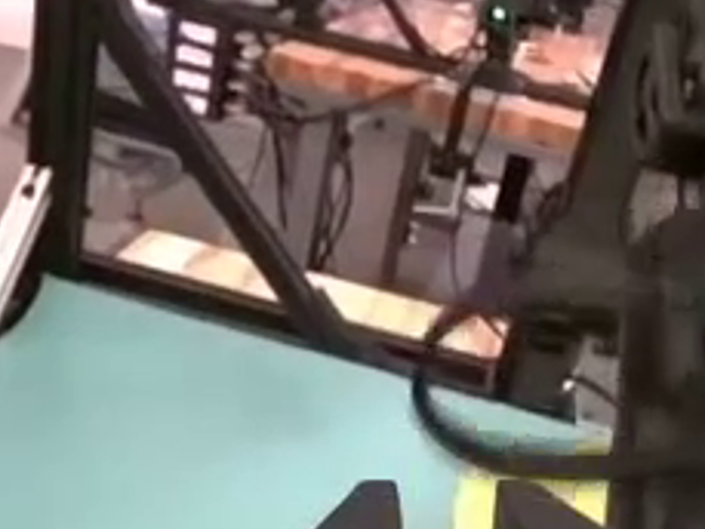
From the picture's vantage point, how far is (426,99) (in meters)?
1.916

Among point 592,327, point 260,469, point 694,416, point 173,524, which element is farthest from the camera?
point 592,327

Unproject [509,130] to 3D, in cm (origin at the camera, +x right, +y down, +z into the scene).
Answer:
(27.0, -22.7, 174.1)

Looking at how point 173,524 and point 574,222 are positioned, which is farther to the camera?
point 574,222

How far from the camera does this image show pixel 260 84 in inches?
83.32

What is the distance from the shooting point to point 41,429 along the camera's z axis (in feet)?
1.995

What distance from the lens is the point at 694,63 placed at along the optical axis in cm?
29.8

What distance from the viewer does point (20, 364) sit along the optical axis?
0.677 metres

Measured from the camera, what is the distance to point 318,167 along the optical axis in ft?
6.516

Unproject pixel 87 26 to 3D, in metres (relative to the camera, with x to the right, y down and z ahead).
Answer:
(-0.178, -0.160, 0.698)

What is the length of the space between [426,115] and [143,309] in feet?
4.021

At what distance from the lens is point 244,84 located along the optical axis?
2.086 metres

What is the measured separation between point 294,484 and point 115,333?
212mm

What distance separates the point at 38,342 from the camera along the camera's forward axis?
2.323 ft

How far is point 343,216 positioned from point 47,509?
1535mm

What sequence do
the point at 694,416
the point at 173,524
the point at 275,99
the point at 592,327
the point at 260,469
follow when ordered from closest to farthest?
1. the point at 694,416
2. the point at 173,524
3. the point at 260,469
4. the point at 592,327
5. the point at 275,99

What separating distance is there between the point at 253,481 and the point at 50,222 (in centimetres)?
27.9

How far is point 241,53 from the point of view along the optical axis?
6.784ft

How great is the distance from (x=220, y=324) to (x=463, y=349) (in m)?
0.191

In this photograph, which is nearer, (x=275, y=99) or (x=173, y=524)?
(x=173, y=524)

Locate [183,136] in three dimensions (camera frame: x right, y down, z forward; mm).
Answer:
(-117, -87, 707)

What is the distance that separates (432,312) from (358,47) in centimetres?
123.9
